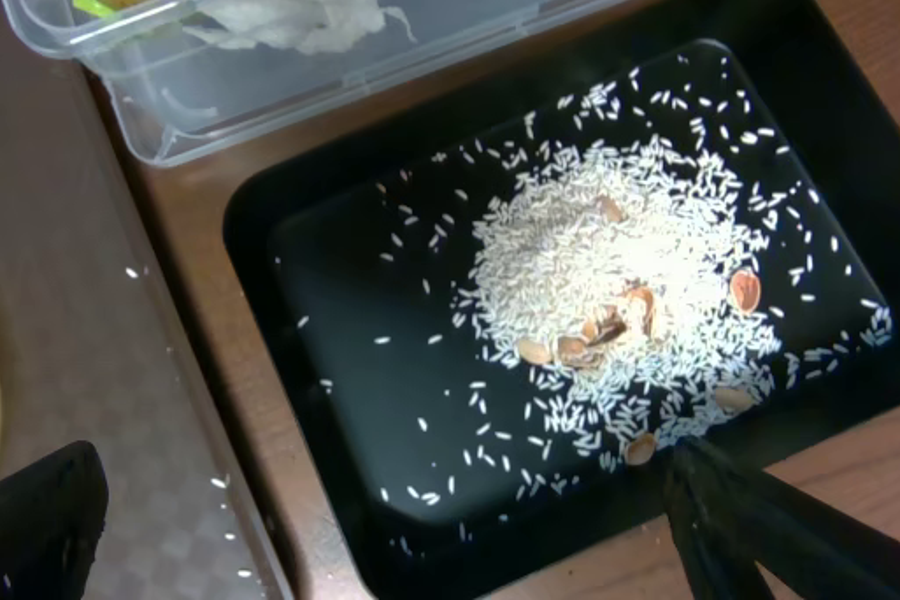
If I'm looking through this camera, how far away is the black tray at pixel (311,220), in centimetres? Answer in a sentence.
From the viewpoint of this photo, the black tray at pixel (311,220) is 27.4 centimetres away.
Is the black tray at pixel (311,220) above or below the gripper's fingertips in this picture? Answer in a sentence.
The black tray at pixel (311,220) appears above the gripper's fingertips in the picture.
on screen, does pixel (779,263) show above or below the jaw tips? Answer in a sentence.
Pixel (779,263) appears above the jaw tips in the picture.
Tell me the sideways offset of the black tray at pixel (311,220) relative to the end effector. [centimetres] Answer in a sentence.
Measured left/right from the fingertips, the black tray at pixel (311,220) sits 3.1 centimetres to the left.
